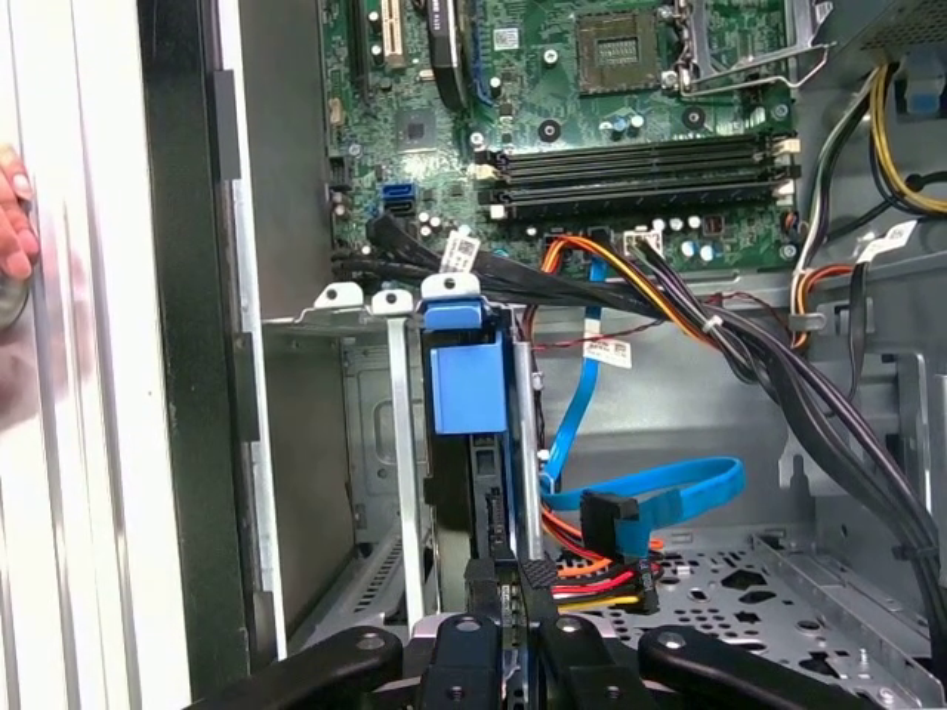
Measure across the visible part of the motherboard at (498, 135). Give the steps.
Physical size ≈ 23.9 cm
Opposite edges: (330, 135), (792, 135)
Size in the image = 792 - 330 = 462 px
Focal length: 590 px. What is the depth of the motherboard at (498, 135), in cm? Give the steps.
Distance = focal length * physical size / size in the image = 590 * 23.9 / 462 = 30.5 cm
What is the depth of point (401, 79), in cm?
31.7
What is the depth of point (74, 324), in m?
0.356
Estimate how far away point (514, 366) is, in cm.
18.8
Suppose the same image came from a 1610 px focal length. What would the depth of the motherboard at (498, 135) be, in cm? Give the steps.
Distance = focal length * physical size / size in the image = 1610 * 23.9 / 462 = 83.3 cm
